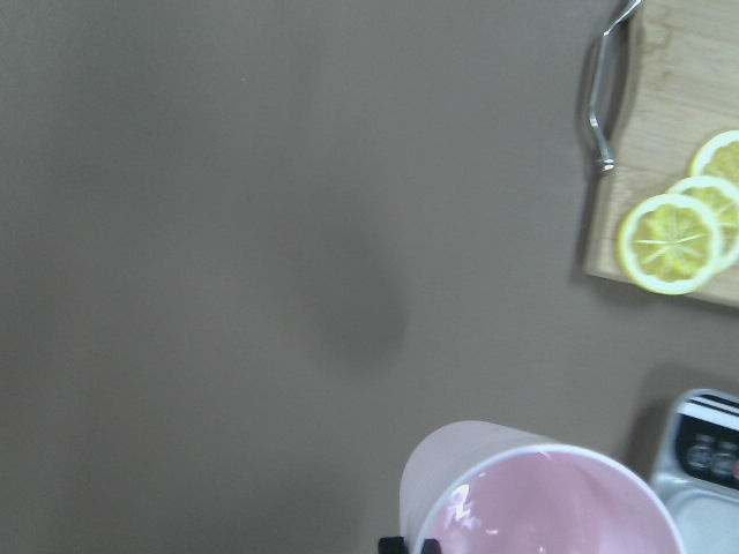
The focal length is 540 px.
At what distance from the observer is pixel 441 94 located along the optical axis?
34.8 centimetres

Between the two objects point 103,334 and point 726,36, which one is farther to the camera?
point 726,36

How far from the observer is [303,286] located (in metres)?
0.34

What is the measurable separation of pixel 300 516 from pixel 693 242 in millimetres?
299

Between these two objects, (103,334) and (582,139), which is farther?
(582,139)

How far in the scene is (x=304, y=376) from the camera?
33.5cm

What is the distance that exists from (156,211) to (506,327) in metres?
0.23

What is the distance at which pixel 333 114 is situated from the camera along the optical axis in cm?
34.2

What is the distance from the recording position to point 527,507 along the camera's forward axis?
22.0cm

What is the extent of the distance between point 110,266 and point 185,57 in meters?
0.14

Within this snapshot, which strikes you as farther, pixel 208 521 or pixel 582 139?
pixel 582 139

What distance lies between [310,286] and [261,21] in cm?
17.1

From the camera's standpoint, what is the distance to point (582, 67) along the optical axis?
0.35m

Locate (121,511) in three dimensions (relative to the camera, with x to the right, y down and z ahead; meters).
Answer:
(-0.149, 0.139, 0.322)

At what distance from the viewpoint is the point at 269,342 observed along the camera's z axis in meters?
0.33

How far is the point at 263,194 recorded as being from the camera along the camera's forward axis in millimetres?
337

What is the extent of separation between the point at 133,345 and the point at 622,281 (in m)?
0.31

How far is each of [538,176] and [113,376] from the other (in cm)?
29.4

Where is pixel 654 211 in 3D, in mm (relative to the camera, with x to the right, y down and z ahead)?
(176, -42, 333)

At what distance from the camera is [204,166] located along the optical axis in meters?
0.33

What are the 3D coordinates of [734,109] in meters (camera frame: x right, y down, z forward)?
(0.233, -0.109, 0.341)
